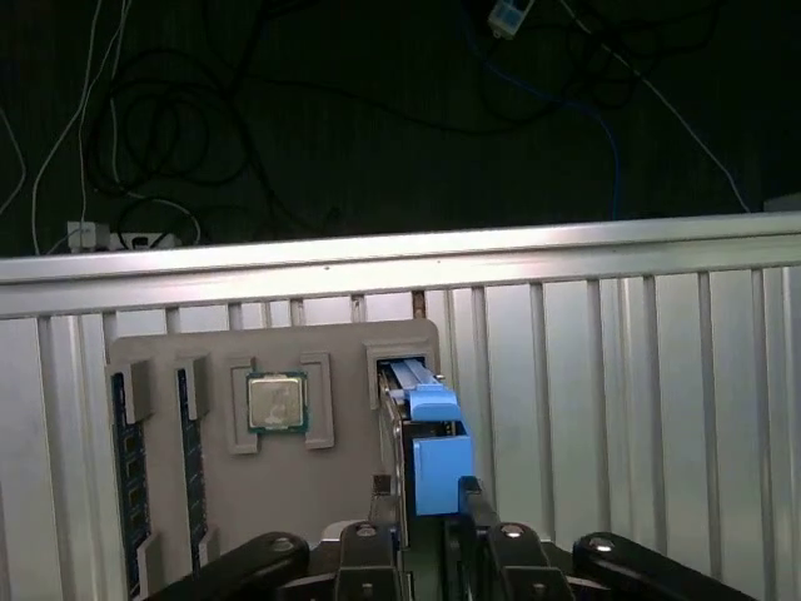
**Quick check: width of the processor chip near (277, 403)?
[A] 16 mm [B] 35 mm**
B

**If I'm looking through this camera, how far away is the processor chip near (277, 403)?
[A] 1178 mm [B] 474 mm [C] 301 mm [D] 748 mm**
C

**how far between the disk near (428, 420) and the grey holder tray near (202, 344)
[A] 192 mm [B] 95 mm**
A

